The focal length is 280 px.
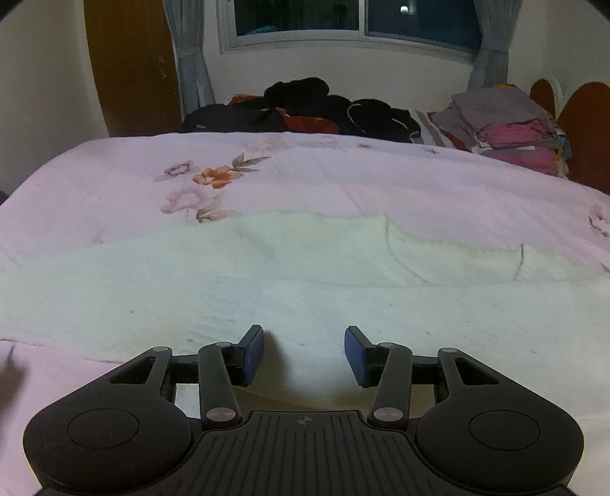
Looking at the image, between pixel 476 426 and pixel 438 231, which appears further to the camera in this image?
pixel 438 231

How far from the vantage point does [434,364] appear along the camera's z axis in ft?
0.277

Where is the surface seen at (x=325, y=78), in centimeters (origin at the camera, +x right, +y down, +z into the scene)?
(14.5, -117.5, 152.1)

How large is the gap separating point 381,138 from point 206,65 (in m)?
1.353

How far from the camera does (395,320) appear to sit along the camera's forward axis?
0.591 ft

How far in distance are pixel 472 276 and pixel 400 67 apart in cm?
177.6

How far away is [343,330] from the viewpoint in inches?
6.98

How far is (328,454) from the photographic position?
4.5 cm

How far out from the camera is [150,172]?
1.117 ft

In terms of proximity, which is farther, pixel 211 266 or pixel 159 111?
pixel 159 111

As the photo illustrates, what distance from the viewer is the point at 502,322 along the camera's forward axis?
0.170 meters

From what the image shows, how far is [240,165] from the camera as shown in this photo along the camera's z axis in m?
0.337

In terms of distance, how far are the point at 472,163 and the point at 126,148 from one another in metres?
0.596

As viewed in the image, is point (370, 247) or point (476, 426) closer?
point (476, 426)

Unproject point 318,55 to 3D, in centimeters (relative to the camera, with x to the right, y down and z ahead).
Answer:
(10.5, -130.0, 142.8)

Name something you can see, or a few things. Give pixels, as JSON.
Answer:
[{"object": "window", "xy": [354, 19]}]

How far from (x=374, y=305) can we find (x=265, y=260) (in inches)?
3.61

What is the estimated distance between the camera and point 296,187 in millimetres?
295
